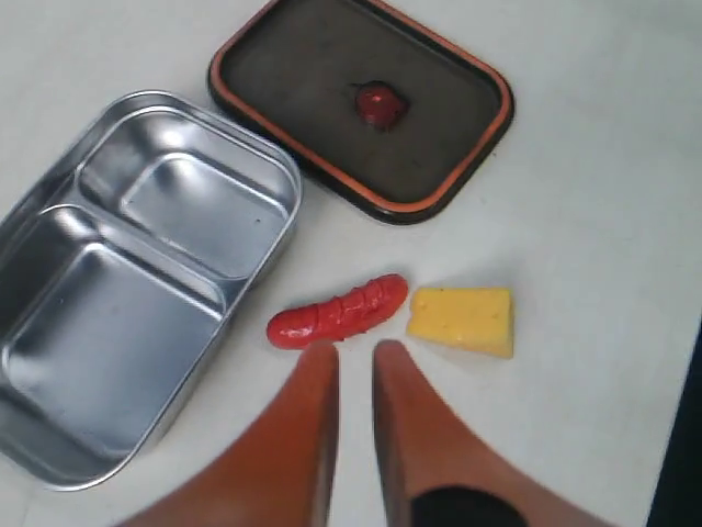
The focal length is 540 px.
Q1. how long is the thing, the cheese
I need it in cm. Return JSON.
A1. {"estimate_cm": 6.4}

Q2. the sausage @ <337, 318> how wide
I need it in cm. Return JSON.
A2. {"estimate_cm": 2.6}

Q3. Do you know how wide the cheese is? I need it in cm. Return JSON.
A3. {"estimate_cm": 3.6}

Q4. Estimate the physical length of the sausage @ <337, 318> from the picture. I need it in cm. Return JSON.
A4. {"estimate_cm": 9.3}

Q5. What's the depth of the sausage @ <337, 318> in this frame? I need it in cm. Return JSON.
A5. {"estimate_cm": 33.5}

